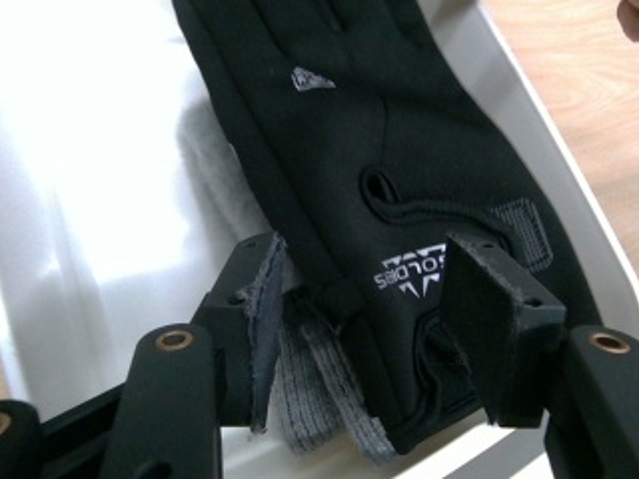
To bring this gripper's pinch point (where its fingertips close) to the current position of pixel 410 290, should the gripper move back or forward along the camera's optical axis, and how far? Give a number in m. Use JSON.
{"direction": "forward", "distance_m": 0.025}

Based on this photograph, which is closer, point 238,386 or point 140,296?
point 238,386

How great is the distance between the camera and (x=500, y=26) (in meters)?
0.382

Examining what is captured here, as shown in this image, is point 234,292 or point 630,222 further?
point 630,222

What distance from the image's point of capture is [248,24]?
0.164 m

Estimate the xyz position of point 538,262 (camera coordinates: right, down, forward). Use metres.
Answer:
(0.072, 0.008, 0.142)

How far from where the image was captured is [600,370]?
0.058 m

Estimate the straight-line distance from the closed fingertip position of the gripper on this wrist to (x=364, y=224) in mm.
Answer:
27

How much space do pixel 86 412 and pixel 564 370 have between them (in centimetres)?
7.1

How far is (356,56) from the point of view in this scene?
164mm

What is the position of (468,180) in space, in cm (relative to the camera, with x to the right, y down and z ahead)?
(5.0, -2.0, 14.5)

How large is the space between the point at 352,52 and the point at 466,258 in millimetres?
109

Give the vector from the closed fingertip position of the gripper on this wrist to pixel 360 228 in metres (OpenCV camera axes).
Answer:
(0.002, -0.011, 0.024)

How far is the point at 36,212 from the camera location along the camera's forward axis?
18.6 cm

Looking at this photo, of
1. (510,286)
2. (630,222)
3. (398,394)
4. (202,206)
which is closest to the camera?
(510,286)

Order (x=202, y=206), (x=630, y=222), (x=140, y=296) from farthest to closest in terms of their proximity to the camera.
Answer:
(x=630, y=222), (x=202, y=206), (x=140, y=296)

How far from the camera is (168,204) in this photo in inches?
8.44

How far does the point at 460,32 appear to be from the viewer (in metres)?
0.213

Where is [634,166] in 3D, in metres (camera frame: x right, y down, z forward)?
(0.276, -0.064, 0.373)

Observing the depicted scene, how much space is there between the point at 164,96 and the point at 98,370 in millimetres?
143

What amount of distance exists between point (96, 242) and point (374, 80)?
13.9 cm

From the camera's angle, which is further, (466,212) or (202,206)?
(202,206)

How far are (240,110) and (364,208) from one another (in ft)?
0.177

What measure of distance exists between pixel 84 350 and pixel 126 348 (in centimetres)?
1.6

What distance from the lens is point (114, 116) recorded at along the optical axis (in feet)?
0.722

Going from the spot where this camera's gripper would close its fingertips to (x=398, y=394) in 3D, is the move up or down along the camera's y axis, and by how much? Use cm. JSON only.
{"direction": "down", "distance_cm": 3.9}

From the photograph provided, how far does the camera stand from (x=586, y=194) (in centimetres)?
17.8
